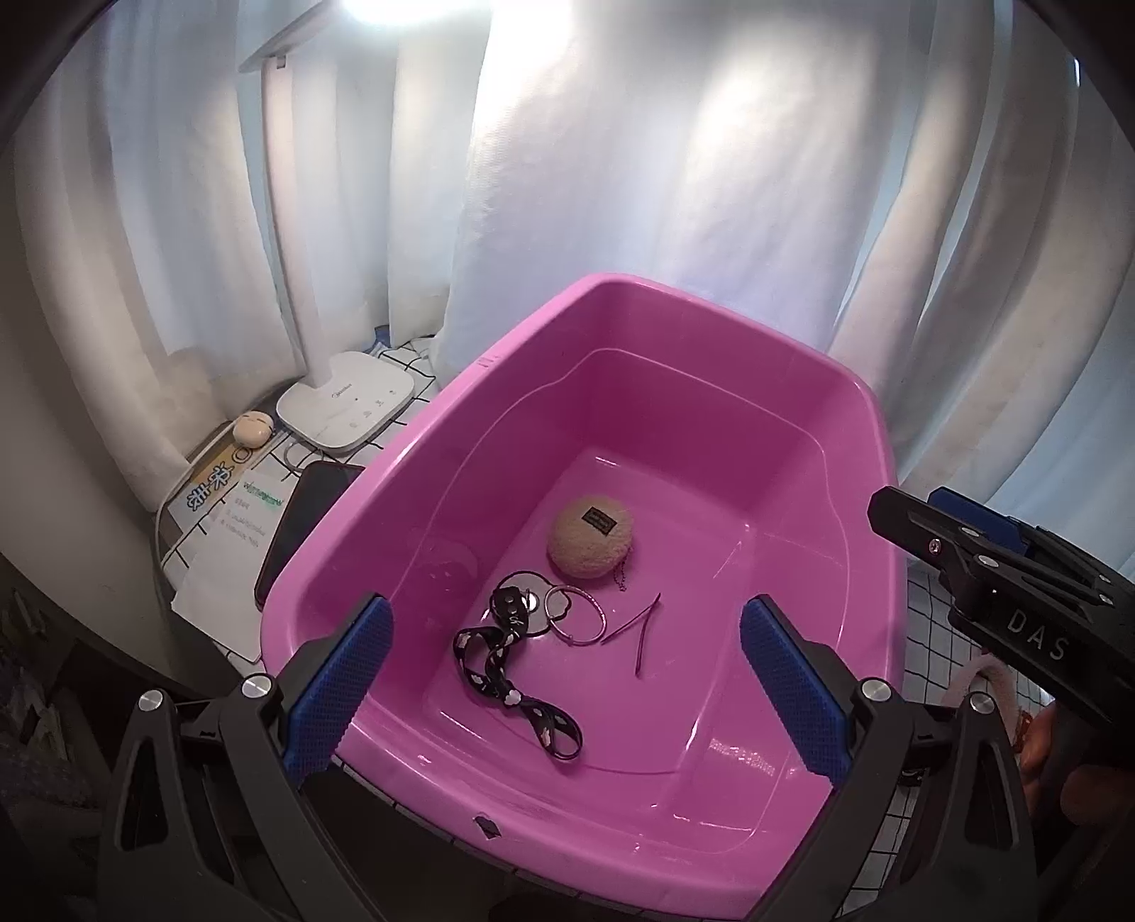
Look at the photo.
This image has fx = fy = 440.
Query: Suppose two grippers wait at opposite side edges of the image. Which one, left or right, has the shorter reach to the small cream case at x=254, y=426?
Result: Left.
Query: Which half of the photo would you search to find the part of the small cream case at x=254, y=426, left or right?
Result: Left.
